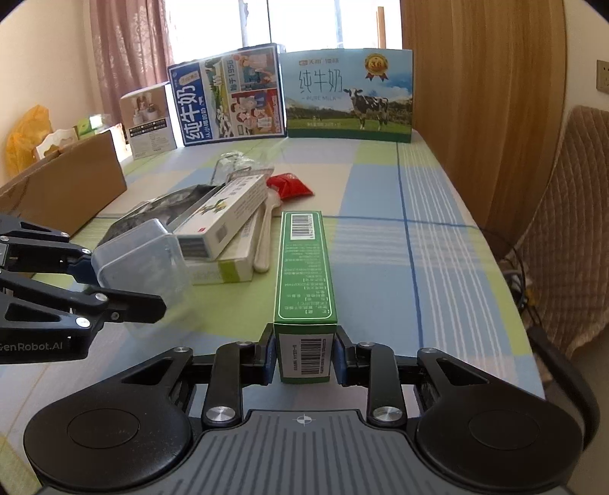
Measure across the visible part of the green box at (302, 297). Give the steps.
Actual span ≈ 2.4 cm
Edges: (275, 297), (333, 297)
Apparent span = 333 - 275 = 58 px
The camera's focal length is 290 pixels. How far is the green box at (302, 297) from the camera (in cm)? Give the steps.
Depth = focal length · actual span / apparent span = 290 · 2.4 / 58 = 12.0 cm
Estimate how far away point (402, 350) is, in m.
0.176
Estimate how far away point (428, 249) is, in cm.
25.8
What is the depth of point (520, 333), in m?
0.168
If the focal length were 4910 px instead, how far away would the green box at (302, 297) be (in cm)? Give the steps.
Depth = focal length · actual span / apparent span = 4910 · 2.4 / 58 = 203.2 cm
